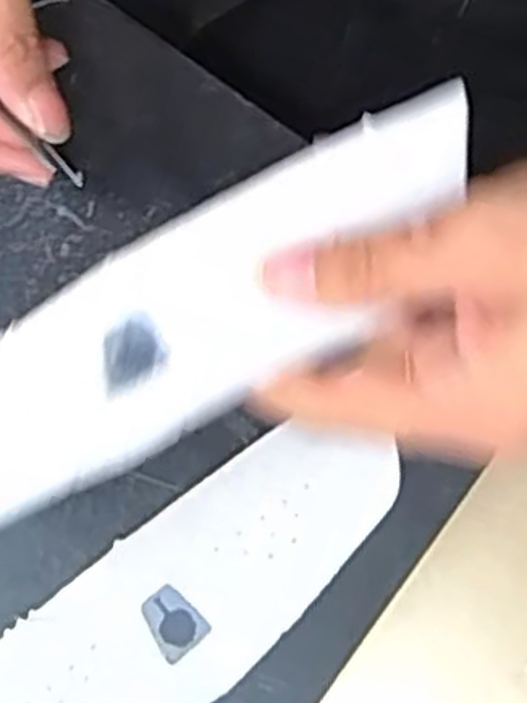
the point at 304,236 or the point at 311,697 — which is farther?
the point at 311,697

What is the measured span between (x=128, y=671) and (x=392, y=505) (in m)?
0.101

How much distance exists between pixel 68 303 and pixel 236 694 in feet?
0.463

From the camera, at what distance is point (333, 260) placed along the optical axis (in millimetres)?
233

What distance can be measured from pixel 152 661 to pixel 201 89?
19.9 cm

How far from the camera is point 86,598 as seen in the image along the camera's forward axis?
0.318m

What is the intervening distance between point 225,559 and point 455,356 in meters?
0.134

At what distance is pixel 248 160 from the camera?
34.1cm

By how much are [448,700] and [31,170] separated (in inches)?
8.96

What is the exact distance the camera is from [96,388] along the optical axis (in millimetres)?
246

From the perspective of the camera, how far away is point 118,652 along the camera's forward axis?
0.317 meters

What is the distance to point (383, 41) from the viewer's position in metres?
0.388

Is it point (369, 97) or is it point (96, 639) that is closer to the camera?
point (96, 639)

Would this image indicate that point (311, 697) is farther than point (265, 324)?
Yes

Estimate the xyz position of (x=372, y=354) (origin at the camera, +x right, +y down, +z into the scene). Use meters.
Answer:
(0.026, 0.000, 0.235)

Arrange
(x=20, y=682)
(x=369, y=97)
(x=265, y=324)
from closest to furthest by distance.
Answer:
(x=265, y=324)
(x=20, y=682)
(x=369, y=97)

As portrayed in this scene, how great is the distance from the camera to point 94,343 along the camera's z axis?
0.826 ft

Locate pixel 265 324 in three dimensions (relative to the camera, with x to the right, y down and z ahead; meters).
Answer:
(0.000, -0.007, 0.238)

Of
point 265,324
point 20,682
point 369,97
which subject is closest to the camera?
point 265,324

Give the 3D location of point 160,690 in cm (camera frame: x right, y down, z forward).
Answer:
(-3.3, 10.8, 31.5)

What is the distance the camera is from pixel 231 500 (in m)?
0.325

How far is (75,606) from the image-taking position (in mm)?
318

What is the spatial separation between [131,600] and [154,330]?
114 mm
